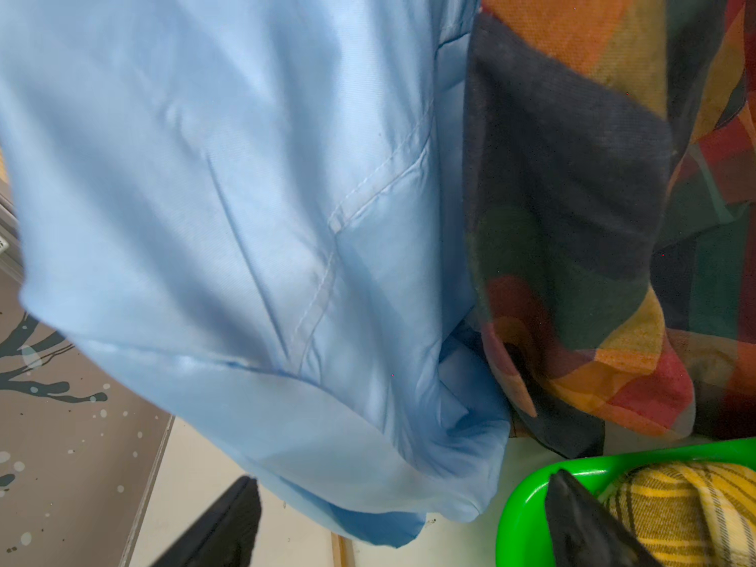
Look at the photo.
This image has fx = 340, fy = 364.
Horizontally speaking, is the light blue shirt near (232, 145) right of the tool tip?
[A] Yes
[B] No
B
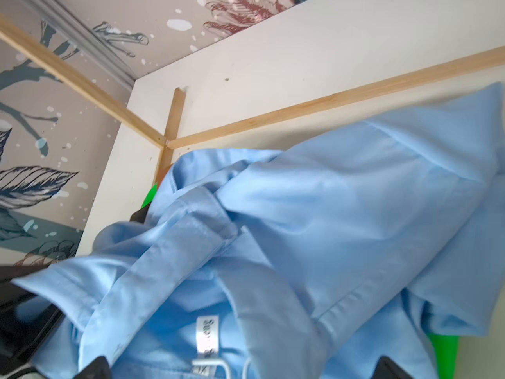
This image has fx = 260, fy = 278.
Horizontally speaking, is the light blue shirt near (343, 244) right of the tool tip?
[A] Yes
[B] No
A
